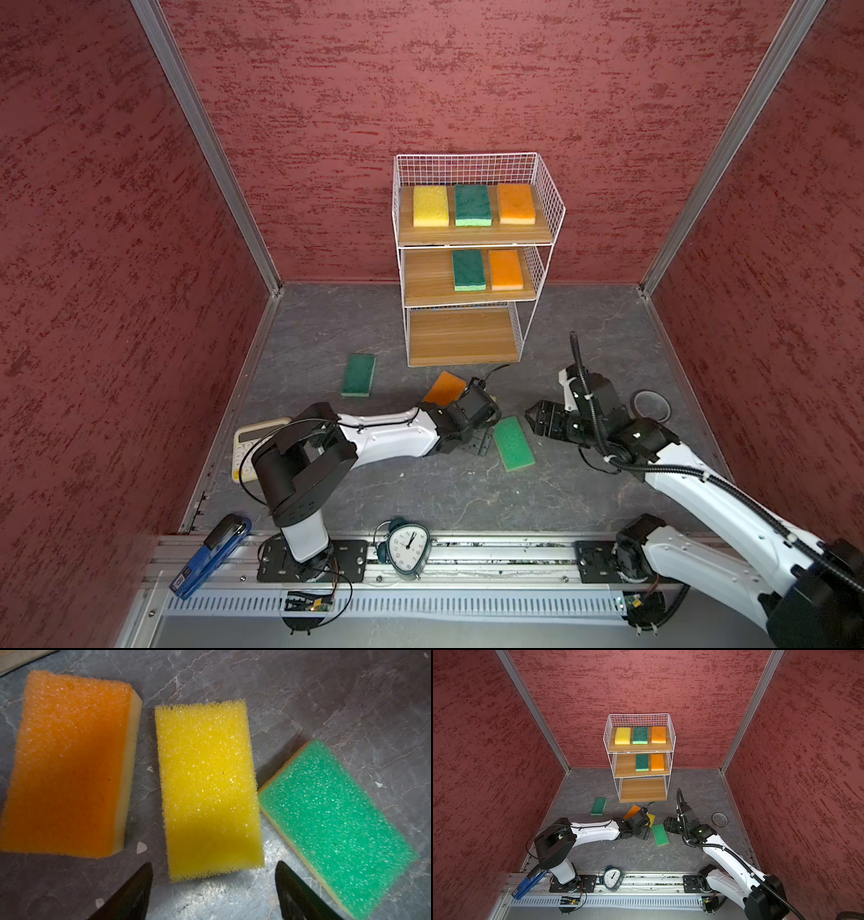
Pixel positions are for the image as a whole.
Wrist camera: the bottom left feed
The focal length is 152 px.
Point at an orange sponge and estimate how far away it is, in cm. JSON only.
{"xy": [69, 767], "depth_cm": 10.2}
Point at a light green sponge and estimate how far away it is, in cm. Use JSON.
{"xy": [335, 822], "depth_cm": 11.4}
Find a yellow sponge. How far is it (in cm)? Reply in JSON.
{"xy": [210, 790], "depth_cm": 10.8}
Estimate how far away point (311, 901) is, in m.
0.064
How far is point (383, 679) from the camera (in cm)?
14.8
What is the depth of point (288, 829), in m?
0.111
